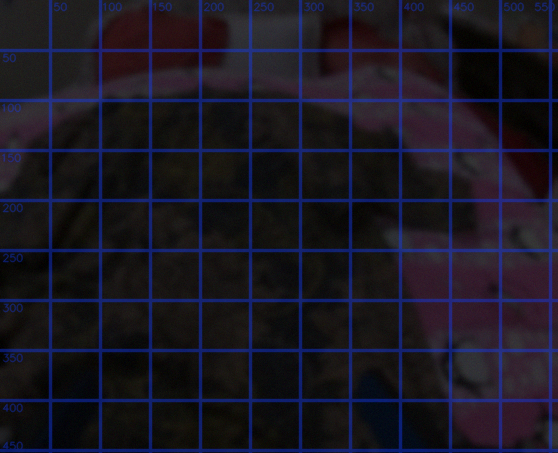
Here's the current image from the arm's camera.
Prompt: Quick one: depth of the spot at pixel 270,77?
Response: About 54.6 centimeters

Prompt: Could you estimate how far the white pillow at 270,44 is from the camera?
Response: About 78.5 centimeters

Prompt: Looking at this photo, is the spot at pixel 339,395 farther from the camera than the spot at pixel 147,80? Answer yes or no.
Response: No

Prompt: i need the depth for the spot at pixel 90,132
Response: About 35.5 centimeters

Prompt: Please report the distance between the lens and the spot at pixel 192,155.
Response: About 32.8 centimeters

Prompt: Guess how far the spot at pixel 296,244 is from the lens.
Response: About 26.0 centimeters

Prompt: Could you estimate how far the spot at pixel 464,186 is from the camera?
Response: About 29.8 centimeters

